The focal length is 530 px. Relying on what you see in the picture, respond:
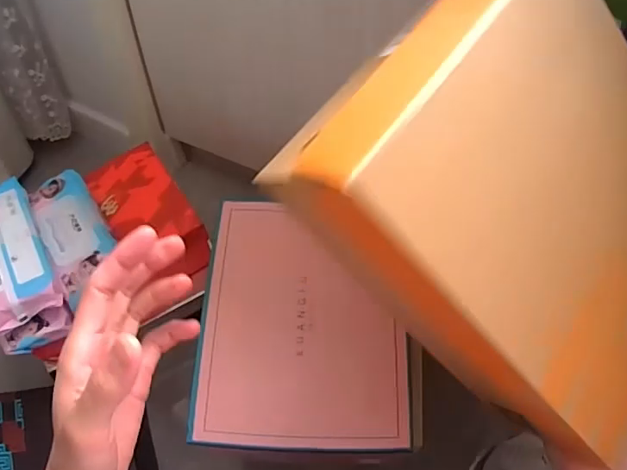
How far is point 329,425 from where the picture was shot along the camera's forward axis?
484mm

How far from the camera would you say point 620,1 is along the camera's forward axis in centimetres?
55.9

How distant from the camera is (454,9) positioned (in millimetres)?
260

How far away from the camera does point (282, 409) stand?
19.33 inches

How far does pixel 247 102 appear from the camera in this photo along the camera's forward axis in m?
0.67

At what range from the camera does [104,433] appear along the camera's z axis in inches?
9.43

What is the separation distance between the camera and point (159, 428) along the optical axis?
2.276 feet

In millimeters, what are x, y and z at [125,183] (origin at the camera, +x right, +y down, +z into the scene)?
(-244, -62, 659)

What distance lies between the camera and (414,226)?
0.780ft

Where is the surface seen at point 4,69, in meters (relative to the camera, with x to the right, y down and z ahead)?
(-0.519, -0.258, 0.746)

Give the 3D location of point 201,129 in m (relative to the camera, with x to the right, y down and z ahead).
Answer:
(-0.167, -0.154, 0.764)

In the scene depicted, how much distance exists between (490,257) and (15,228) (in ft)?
1.72

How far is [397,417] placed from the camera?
48.4 cm
